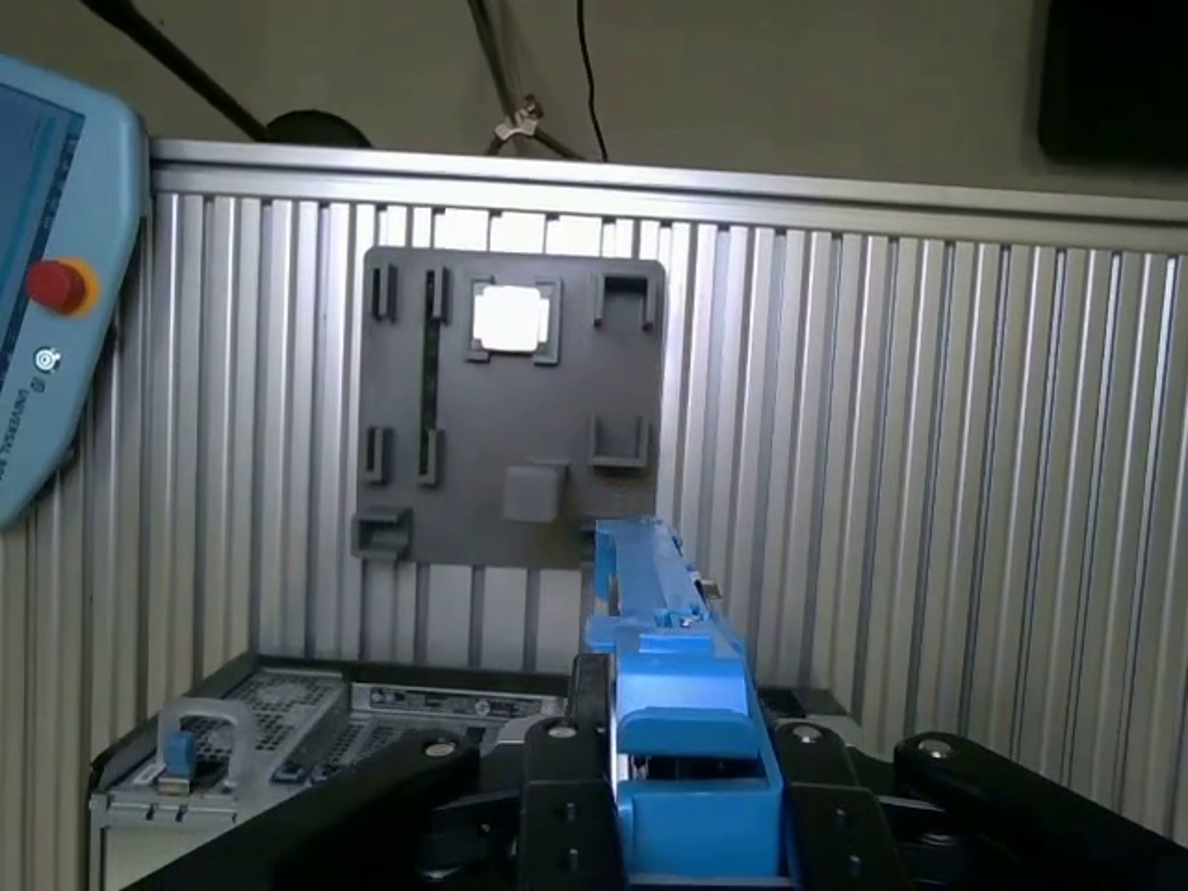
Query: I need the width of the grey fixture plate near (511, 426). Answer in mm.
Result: 205 millimeters
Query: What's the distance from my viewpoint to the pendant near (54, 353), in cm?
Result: 46.6 centimeters
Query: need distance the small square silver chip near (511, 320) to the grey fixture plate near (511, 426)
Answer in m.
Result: 0.071 meters
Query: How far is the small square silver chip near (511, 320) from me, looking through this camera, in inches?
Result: 19.3 inches
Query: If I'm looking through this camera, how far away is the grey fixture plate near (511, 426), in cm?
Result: 50.5 centimeters
